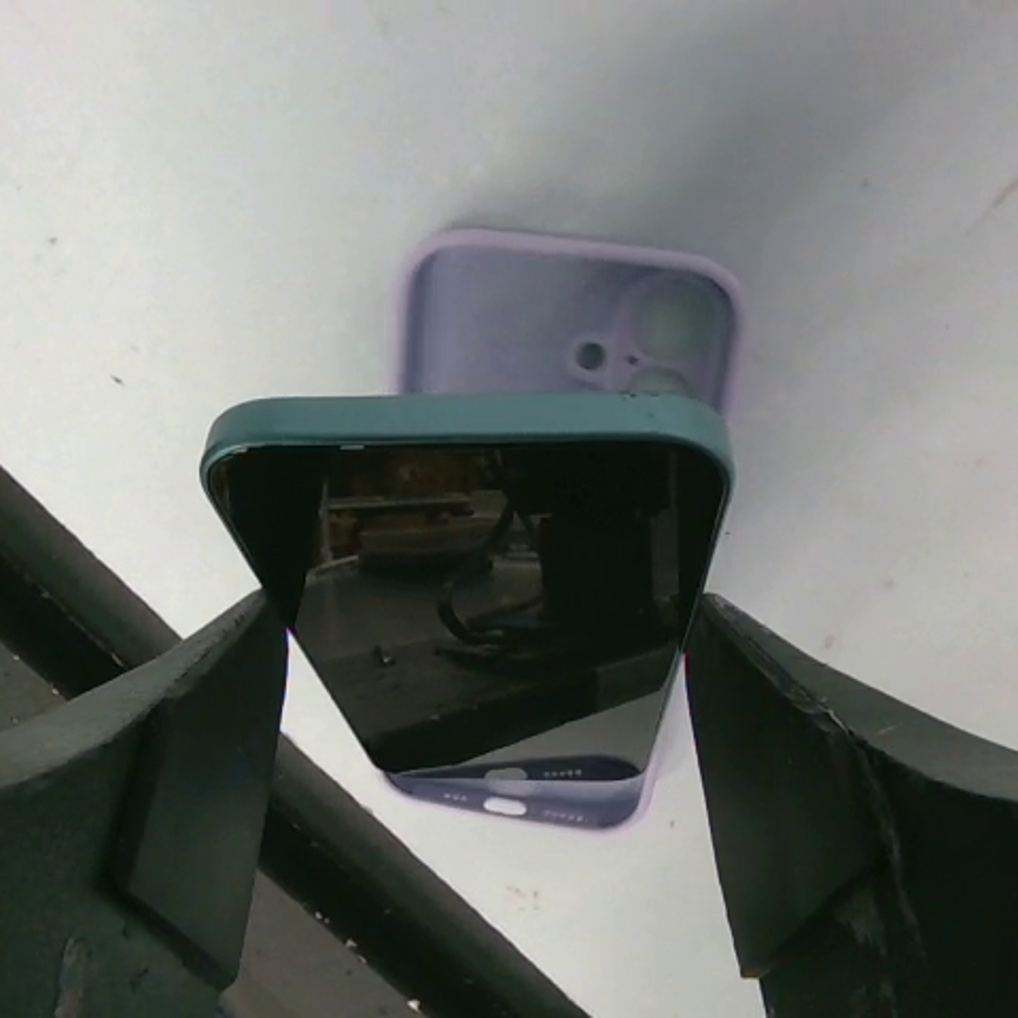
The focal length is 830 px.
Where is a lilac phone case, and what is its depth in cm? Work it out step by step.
Location: (507, 312)
Edges: (401, 308), (739, 328)
Span in the image = √((739 − 401)² + (328 − 308)²) = 339 px
Real span ≈ 7.6 cm
Distance from the camera = focal length × real span / span in the image = 830 × 7.6 / 339 = 18.6 cm
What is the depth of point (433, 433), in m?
0.104
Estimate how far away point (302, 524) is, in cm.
12.0
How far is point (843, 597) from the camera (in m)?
0.204
